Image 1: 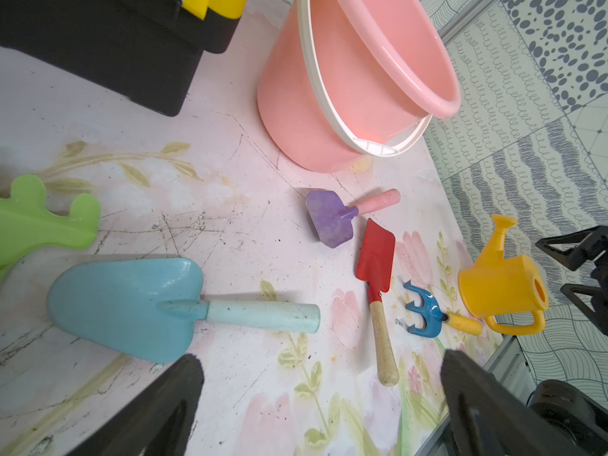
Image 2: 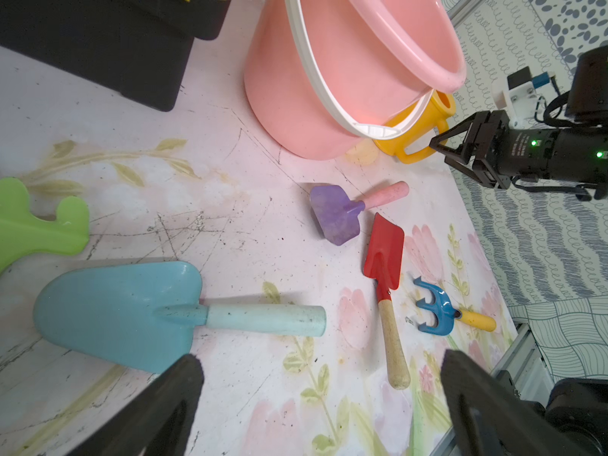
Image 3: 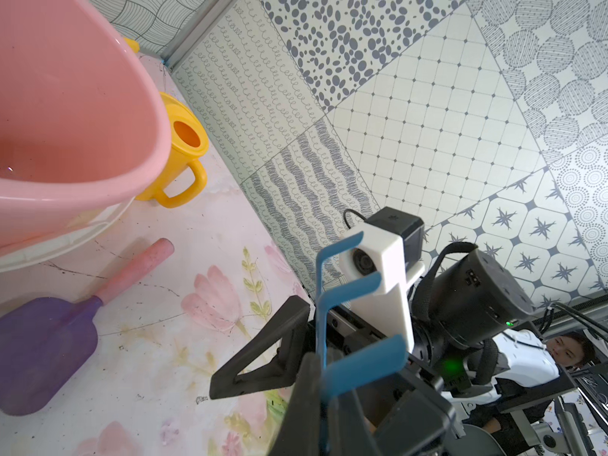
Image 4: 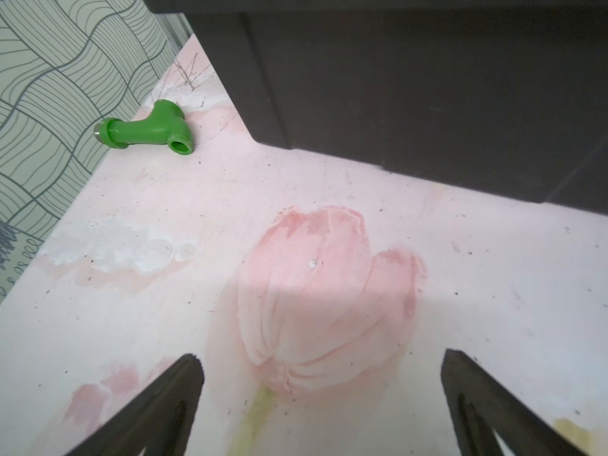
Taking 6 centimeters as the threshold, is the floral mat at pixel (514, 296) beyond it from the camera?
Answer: yep
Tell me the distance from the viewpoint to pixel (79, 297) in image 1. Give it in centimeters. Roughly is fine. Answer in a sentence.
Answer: It's about 17 centimeters away.
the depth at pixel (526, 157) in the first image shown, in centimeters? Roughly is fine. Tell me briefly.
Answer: Roughly 55 centimeters from the viewpoint.
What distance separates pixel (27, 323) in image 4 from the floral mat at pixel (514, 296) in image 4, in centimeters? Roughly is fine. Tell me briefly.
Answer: About 31 centimeters apart.
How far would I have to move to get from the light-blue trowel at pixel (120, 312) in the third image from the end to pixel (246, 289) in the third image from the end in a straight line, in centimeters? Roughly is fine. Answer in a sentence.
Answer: I get 9 centimeters.
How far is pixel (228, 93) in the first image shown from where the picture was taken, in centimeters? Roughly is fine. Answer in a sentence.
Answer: The depth is 32 centimeters.
